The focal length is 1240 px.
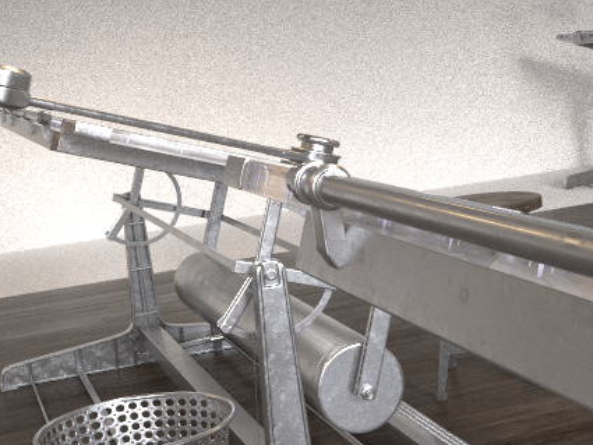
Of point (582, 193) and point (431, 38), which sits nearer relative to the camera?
point (582, 193)

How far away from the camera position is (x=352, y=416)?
2.65m

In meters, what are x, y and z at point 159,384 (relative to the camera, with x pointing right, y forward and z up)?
(-0.43, 3.92, -0.50)

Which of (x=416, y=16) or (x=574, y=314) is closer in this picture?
(x=574, y=314)

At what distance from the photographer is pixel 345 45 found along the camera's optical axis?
305 inches

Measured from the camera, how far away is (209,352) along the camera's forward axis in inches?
167

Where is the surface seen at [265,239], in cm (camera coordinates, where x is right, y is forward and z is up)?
(-6, 252, -3)

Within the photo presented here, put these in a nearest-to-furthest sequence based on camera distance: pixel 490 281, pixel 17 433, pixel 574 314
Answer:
1. pixel 574 314
2. pixel 490 281
3. pixel 17 433

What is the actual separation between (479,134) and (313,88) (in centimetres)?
118

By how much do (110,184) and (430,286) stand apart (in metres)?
6.91

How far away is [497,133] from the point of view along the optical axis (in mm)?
8104

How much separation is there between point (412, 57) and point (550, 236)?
24.7 feet

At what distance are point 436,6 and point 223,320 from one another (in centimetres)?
570

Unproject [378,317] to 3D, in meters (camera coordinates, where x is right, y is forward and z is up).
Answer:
(0.17, 2.60, -0.20)

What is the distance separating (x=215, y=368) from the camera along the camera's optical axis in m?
4.02

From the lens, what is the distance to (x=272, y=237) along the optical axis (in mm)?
2519

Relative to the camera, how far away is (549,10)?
26.6ft

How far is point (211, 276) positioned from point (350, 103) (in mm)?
4212

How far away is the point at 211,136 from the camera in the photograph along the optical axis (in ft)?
8.02

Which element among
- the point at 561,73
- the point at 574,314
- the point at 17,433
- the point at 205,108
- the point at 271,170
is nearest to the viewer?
the point at 574,314

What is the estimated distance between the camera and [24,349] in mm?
4636

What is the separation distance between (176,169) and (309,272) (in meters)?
1.69

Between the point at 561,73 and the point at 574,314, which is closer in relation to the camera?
the point at 574,314
